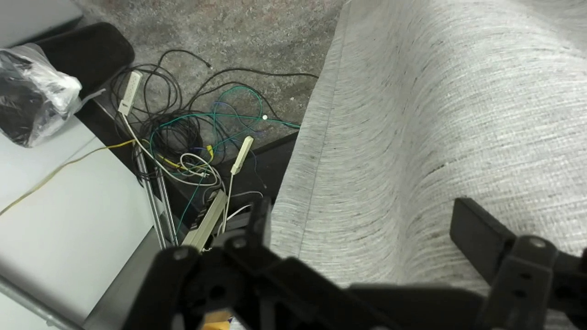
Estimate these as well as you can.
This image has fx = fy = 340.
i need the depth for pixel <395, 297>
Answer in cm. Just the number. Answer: 9.2
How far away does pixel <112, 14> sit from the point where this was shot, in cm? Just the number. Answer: 151.2
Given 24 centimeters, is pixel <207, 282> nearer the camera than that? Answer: yes
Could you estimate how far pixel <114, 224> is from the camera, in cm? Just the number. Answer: 170.3
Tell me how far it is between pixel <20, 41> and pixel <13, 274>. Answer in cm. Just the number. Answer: 87.9
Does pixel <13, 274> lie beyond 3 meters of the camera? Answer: no
